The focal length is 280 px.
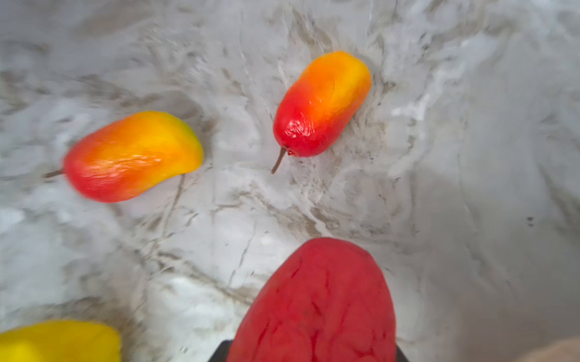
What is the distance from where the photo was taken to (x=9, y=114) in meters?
0.228

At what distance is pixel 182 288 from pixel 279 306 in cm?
14.5

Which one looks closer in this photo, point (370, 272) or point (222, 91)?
point (370, 272)

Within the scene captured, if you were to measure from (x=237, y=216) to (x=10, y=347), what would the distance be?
124 mm

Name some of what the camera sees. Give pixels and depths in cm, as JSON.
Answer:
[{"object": "strawberry", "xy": [314, 291], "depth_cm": 7.5}]

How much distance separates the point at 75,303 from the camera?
0.639 ft

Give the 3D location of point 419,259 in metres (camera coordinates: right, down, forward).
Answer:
(0.092, 0.052, 0.189)

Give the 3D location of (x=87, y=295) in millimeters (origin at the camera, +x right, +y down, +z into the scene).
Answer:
(-137, 74, 195)

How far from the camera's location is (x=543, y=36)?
0.221m

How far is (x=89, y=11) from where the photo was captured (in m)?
0.245

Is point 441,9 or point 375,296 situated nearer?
point 375,296

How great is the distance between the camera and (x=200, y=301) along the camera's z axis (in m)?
0.190

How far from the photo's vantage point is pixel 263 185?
0.676ft

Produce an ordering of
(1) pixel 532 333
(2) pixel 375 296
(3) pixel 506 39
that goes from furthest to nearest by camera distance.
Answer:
(3) pixel 506 39
(1) pixel 532 333
(2) pixel 375 296

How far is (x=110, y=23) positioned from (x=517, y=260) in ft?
1.170

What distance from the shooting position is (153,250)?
7.86 inches

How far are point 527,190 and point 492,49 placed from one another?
4.32 inches

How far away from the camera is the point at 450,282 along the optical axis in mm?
184
